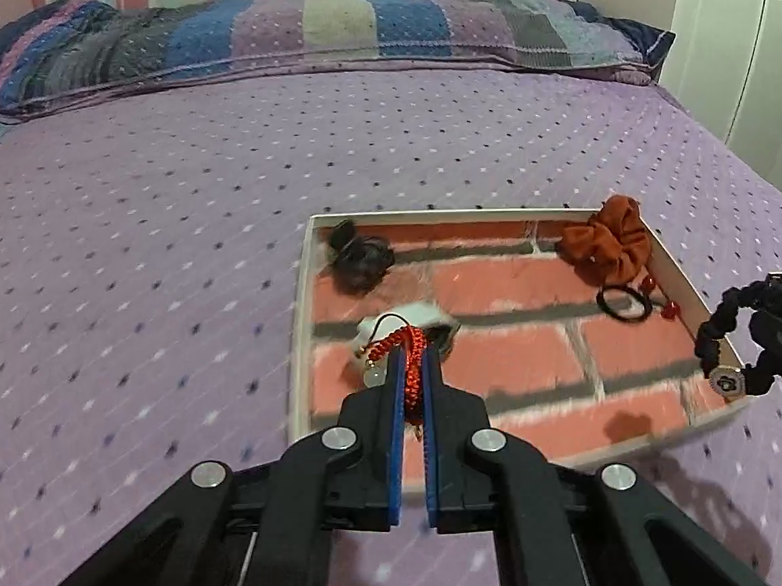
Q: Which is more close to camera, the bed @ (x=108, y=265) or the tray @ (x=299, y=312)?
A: the tray
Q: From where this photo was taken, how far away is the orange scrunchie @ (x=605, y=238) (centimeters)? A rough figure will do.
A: 34 centimeters
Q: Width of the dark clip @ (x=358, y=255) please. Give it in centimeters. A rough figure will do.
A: 5 centimeters
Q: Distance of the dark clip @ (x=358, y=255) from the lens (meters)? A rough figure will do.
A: 0.32 meters
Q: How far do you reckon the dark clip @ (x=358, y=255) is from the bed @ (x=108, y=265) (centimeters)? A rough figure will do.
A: 26 centimeters
